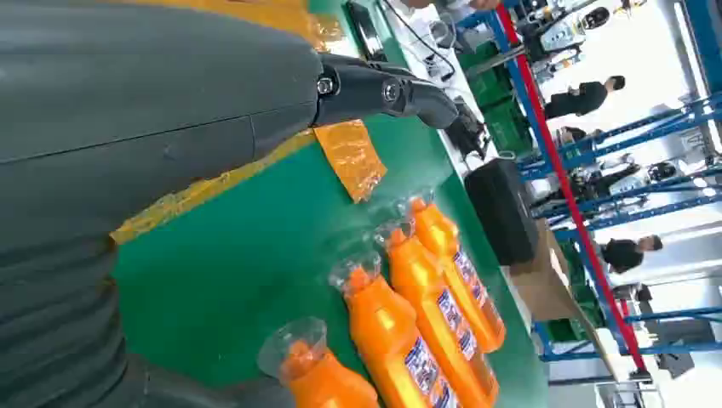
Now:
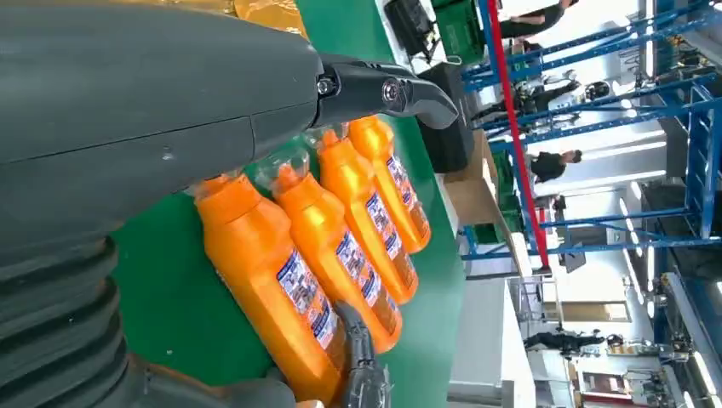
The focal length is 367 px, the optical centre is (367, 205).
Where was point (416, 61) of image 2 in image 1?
[470, 159]
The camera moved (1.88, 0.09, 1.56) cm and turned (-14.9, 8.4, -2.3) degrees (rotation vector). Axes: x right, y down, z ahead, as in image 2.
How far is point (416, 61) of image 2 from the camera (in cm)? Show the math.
Same point in image 1: (470, 159)
Lens distortion: small
Corrected for the turn = (470, 159) rotated by (14.9, -8.4, 2.3) degrees = (422, 63)
Shift in x = 422 − 416 = 6 px, too small to triangulate
Depth by eye ≈ 91.4 cm
